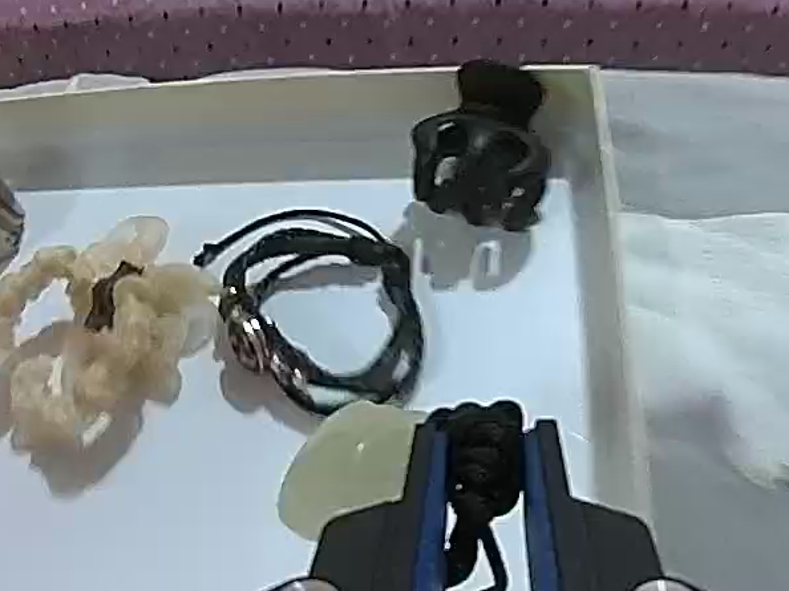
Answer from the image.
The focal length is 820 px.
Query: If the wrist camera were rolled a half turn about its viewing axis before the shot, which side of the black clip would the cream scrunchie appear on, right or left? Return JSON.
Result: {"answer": "right"}
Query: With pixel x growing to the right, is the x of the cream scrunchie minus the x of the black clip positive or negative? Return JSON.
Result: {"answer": "negative"}
